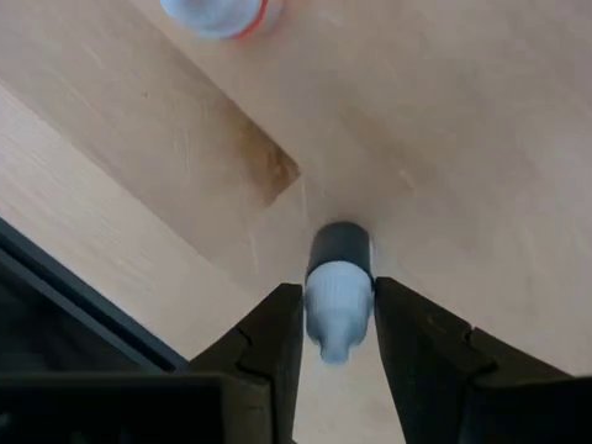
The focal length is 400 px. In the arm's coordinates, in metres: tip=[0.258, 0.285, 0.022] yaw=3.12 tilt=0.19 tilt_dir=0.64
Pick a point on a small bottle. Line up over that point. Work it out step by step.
Small bottle: pixel (338, 295)
Spot straight below the gripper: (338, 291)
Offset right in the picture ≈ 0.001 m
Offset up in the picture ≈ 0.009 m
Picture right, in the arm's axes = (cos(yaw), sin(yaw)) = (cos(3.12), sin(3.12)) = (-1.000, 0.022)
Picture up, in the arm's axes = (-sin(yaw), cos(yaw)) = (-0.022, -1.000)
Move = offset right × picture right + offset up × picture up = 0.001 × (-1.000, 0.022) + 0.009 × (-0.022, -1.000) = (-0.001, -0.009) m
New position = tip + move = (0.258, 0.285) + (-0.001, -0.009) = (0.257, 0.276) m
Distance to move = √((-0.001)² + (-0.009)²) = 0.009 m
Lined up before moving (within 0.02 m)? 0.009 < 0.02, so yes
